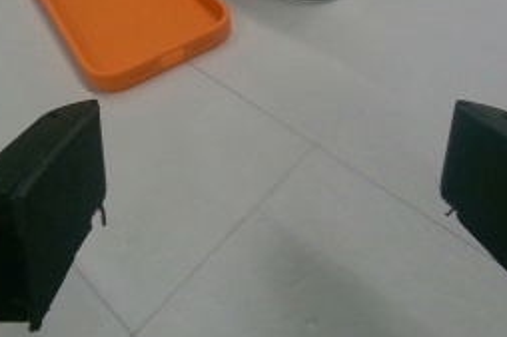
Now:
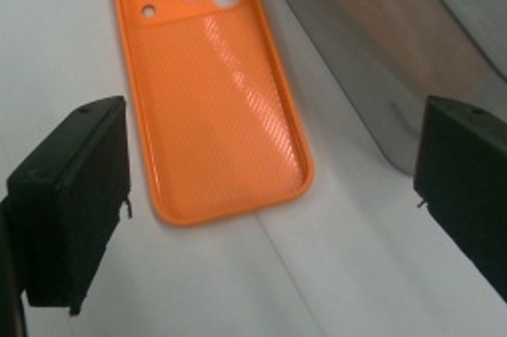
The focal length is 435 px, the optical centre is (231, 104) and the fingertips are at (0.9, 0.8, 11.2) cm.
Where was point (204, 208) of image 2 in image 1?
[130, 60]
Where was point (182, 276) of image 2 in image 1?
[130, 124]
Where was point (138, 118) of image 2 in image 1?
[59, 27]
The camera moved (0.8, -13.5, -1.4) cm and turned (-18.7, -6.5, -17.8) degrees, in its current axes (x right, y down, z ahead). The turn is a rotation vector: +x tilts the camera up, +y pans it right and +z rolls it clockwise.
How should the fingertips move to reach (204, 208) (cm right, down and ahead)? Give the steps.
Match in image 1: (130, 60)
Lens distortion: small
Without the rotation = (130, 60) rotated by (18.7, 6.5, 17.8) degrees = (216, -114)
Shift in y = -114 - 208 = -322 px
Pixels from centre = -114 - 104 = -218 px
Depth = (focal length * move down - pixels from centre * move ahead) / shift = (435 * (-13.5) - (-218) * (-1.4)) / (-322) = (-5872.5 - 305.2) / (-322) = -6177.7 / (-322) = 19.2 cm
Right of the camera = (x - centre x) * depth / focal length = (204 - 231) * 19.2 / 435 = -1.2 cm
Down from the camera = (y - centre y) * depth / focal length = (208 - 104) * 19.2 / 435 = 4.6 cm
From the fingertips = (right, down, depth) - fingertips = (-1.2, 4.6, 19.2) - (0.9, 0.8, 11.2) = (-2.1, 3.8, 8.0) cm
Would closing now pinch that exact spot? no
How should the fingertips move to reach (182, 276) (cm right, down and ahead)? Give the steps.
Match in image 1: (130, 124)
Lens distortion: small
Without the rotation = (130, 124) rotated by (18.7, 6.5, 17.8) degrees = (198, -44)
Shift in y = -44 - 276 = -320 px
Pixels from centre = -44 - 104 = -148 px
Depth = (focal length * move down - pixels from centre * move ahead) / shift = (435 * (-13.5) - (-148) * (-1.4)) / (-320) = (-5872.5 - 207.2) / (-320) = -6079.7 / (-320) = 19.0 cm
Right of the camera = (x - centre x) * depth / focal length = (182 - 231) * 19.0 / 435 = -2.1 cm
Down from the camera = (y - centre y) * depth / focal length = (276 - 104) * 19.0 / 435 = 7.5 cm
From the fingertips = (right, down, depth) - fingertips = (-2.1, 7.5, 19.0) - (0.9, 0.8, 11.2) = (-3.0, 6.7, 7.8) cm
Would closing now pinch that exact spot? no
